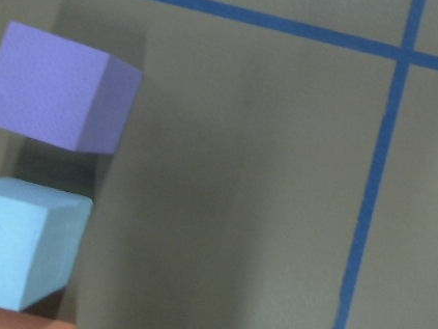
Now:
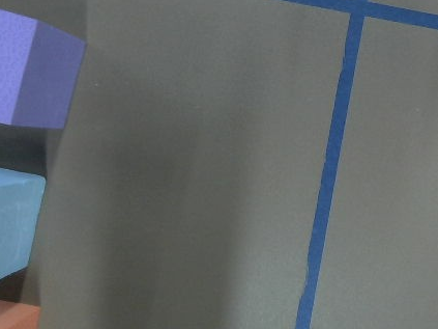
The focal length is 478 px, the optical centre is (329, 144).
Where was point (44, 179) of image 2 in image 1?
[91, 201]
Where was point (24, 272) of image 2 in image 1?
[63, 290]
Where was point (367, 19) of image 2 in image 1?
[411, 66]
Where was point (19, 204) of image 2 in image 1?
[69, 225]
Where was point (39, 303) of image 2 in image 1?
[75, 321]
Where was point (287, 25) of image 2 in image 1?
[335, 68]
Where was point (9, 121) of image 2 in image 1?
[74, 147]
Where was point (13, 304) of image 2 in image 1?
[51, 321]
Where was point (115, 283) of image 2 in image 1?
[152, 307]
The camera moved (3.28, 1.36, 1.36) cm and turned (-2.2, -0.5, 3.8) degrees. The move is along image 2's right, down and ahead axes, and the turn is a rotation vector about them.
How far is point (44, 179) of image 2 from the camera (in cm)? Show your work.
Match in image 1: (91, 201)
Lens distortion: small
Corrected for the turn = (91, 201) rotated by (2.2, 0.5, -3.8) degrees = (101, 198)
Parallax in x = 101 - 44 = 57 px
Pixels from centre = 101 - 329 = -228 px
Depth = (focal length × move right - pixels from centre × move ahead) / parallax = (478 × 3.28 - (-228) × 1.36) / 57 = (1567.84 - (-310.08)) / 57 = 1877.92 / 57 = 32.9 cm
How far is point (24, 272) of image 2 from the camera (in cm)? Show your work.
Match in image 1: (63, 290)
Lens distortion: small
Corrected for the turn = (63, 290) rotated by (2.2, 0.5, -3.8) degrees = (81, 286)
Parallax in x = 81 - 24 = 57 px
Pixels from centre = 81 - 329 = -248 px
Depth = (focal length × move right - pixels from centre × move ahead) / parallax = (478 × 3.28 - (-248) × 1.36) / 57 = (1567.84 - (-337.28)) / 57 = 1905.12 / 57 = 33.4 cm
